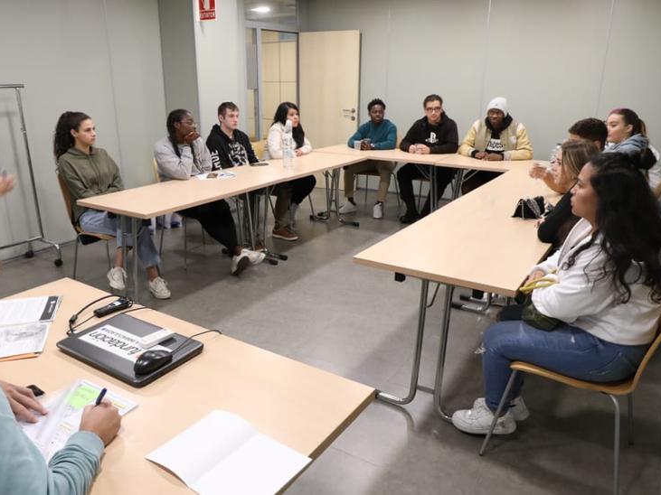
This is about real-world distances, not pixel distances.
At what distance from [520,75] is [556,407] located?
172 inches

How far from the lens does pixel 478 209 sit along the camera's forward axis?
3.28 metres

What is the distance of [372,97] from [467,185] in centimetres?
195

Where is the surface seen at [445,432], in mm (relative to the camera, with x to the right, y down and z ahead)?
(487, 795, 2359)

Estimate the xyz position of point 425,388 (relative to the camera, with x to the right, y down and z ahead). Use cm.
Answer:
(45, 69, 266)

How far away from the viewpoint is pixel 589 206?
6.28 ft

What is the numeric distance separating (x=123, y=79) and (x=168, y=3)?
0.90 metres

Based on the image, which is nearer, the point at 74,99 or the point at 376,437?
the point at 376,437

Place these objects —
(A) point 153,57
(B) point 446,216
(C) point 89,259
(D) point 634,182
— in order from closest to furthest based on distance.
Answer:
(D) point 634,182 → (B) point 446,216 → (C) point 89,259 → (A) point 153,57

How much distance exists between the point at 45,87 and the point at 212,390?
4106 mm

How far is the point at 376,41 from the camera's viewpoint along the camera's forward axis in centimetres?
659

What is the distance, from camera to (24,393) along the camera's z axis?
3.90ft

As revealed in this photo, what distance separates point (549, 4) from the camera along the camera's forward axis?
566 centimetres

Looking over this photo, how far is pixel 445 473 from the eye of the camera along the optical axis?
212cm

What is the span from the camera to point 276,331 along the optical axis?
3253 mm

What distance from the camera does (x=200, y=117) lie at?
5.33 metres

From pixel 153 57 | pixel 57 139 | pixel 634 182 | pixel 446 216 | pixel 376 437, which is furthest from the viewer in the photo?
pixel 153 57

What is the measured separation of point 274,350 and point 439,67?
4526 mm

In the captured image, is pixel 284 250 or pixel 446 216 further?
pixel 284 250

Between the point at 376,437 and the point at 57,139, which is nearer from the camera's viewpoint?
the point at 376,437

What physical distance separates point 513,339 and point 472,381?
0.78 meters

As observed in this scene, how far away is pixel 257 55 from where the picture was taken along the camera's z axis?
6.20 meters

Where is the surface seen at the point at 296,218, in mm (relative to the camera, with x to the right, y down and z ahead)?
(-391, -323, 5890)
